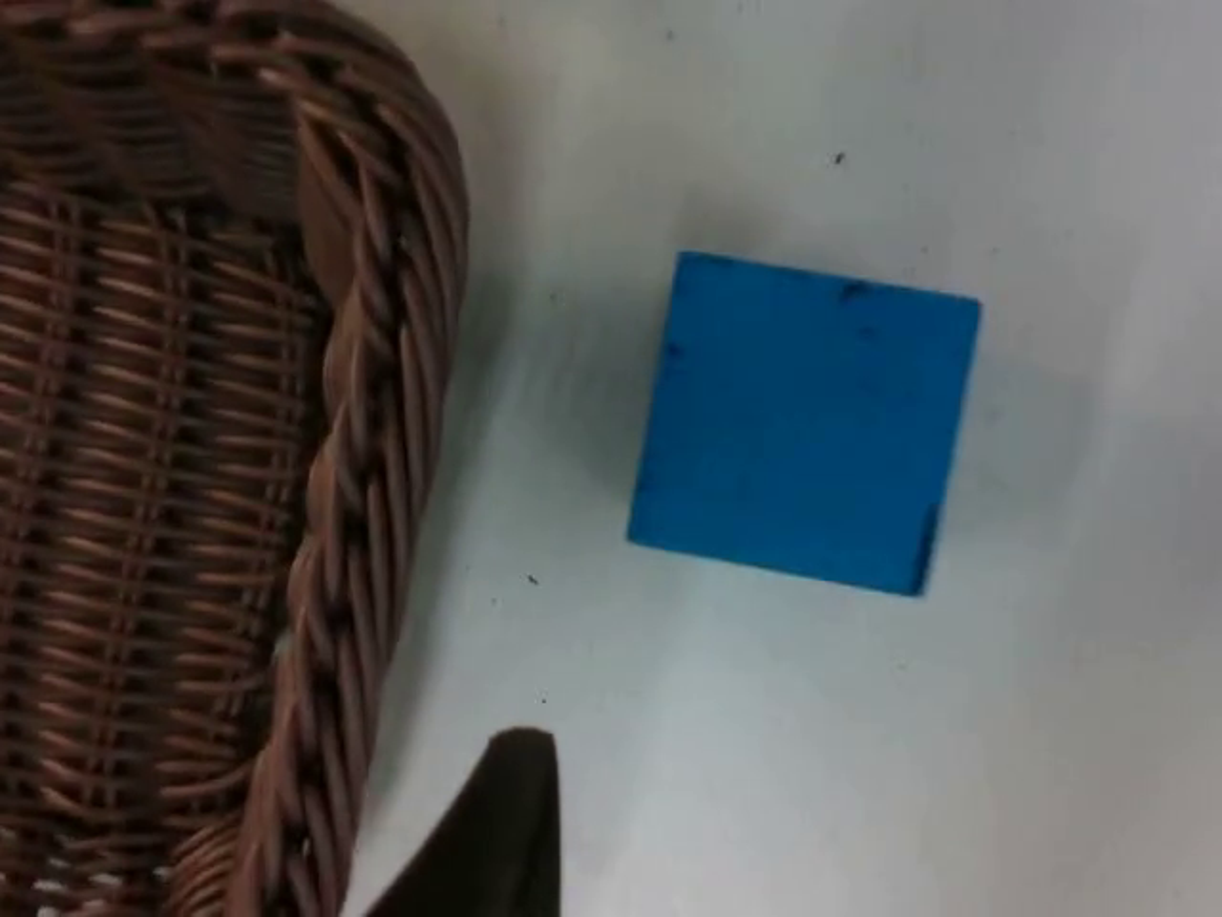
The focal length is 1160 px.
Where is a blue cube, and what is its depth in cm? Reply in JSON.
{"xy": [804, 421], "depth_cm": 18.8}
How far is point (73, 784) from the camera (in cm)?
23.8
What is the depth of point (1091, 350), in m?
0.23
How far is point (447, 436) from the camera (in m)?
0.24
